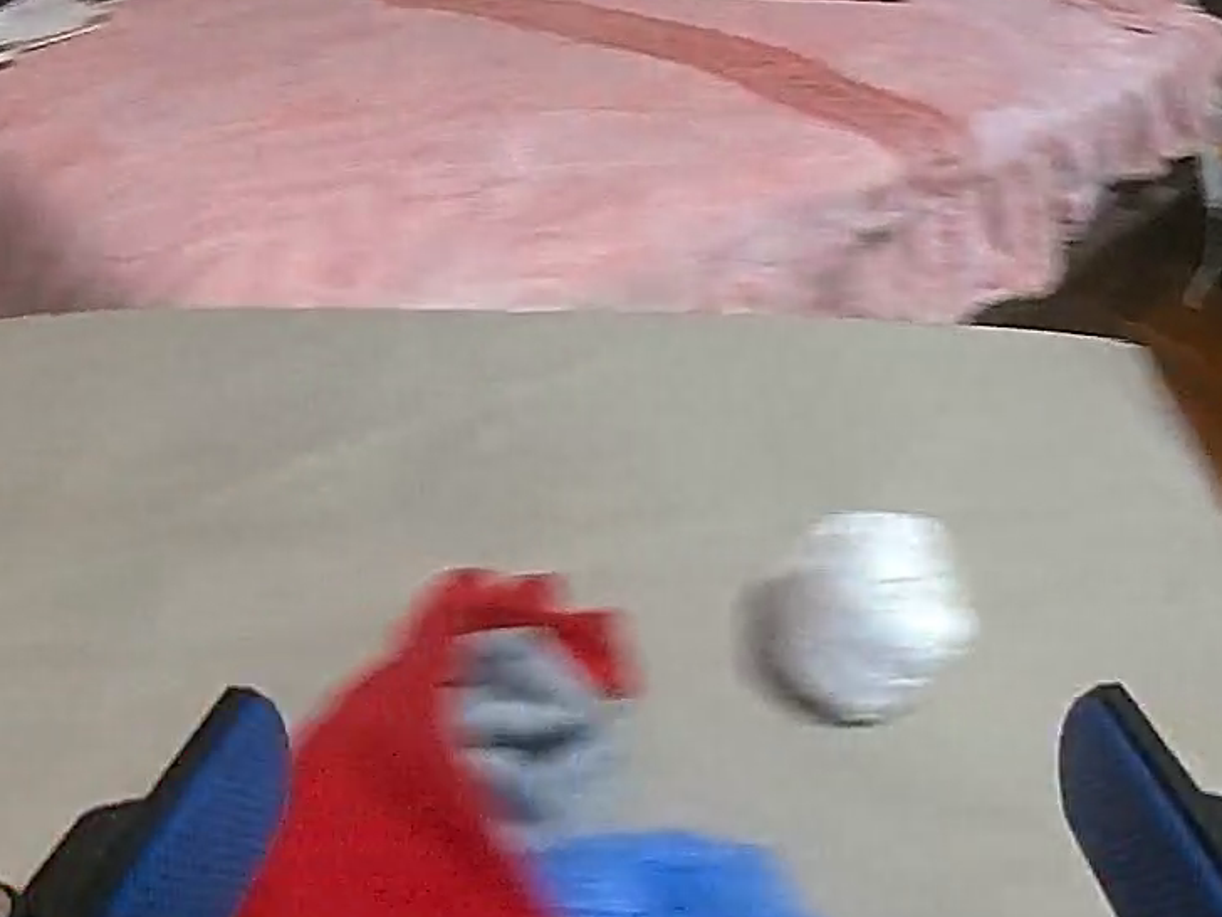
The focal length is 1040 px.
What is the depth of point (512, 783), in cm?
19.5
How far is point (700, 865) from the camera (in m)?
0.20
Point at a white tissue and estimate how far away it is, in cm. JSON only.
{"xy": [868, 618], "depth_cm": 26.2}
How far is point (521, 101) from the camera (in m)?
0.88
